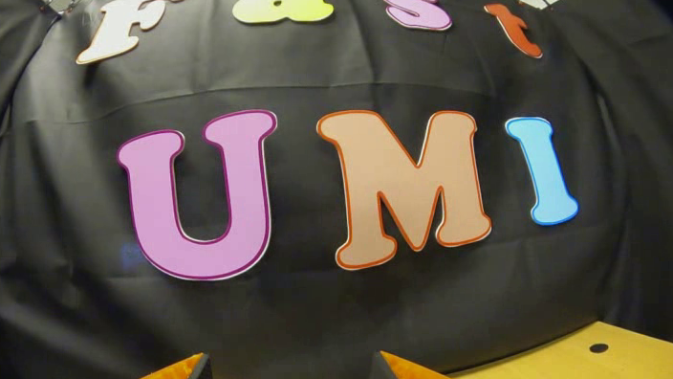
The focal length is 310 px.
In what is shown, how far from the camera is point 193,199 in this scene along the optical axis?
497 mm

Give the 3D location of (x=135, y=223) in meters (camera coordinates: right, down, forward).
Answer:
(-0.367, 0.063, 0.471)

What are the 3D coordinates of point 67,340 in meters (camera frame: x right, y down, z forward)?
(-0.562, 0.350, 0.380)

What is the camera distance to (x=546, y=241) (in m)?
0.564

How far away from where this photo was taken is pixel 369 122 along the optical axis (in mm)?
547

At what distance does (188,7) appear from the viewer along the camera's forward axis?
1.890 feet

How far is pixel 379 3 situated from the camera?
63.6 centimetres

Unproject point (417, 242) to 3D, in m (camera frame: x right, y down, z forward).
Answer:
(0.147, 0.104, 0.529)

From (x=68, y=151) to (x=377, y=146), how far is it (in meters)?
0.627

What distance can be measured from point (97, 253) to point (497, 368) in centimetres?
89.8

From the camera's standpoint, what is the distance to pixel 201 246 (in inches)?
19.02

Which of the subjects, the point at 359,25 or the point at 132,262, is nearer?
the point at 132,262

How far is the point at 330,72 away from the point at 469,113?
1.002 feet

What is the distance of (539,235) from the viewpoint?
566 mm

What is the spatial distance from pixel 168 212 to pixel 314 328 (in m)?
0.356

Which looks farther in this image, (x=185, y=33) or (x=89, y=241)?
(x=185, y=33)

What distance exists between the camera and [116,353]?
430 millimetres

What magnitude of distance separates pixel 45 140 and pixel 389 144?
72.2cm

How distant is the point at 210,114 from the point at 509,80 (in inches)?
27.12

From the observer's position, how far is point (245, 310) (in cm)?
48.4
